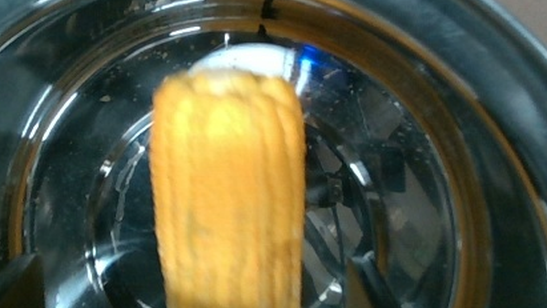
For the corn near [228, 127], what's the left/right correction for the gripper, in centimetres?
Answer:
1 cm to the right
What vertical offset, in the gripper frame, lies between the corn and the gripper's approach axis, in centimetres?
Answer:
5 cm up
